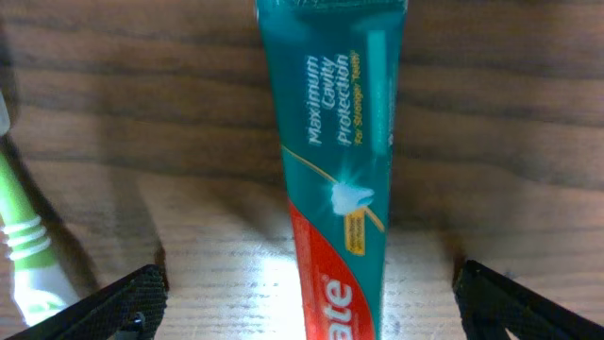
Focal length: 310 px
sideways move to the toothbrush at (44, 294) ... left by 0.070 metres
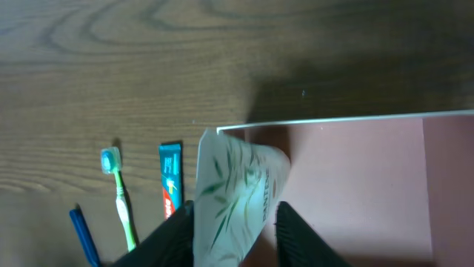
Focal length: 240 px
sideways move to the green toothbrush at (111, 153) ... left by 0.173 metres
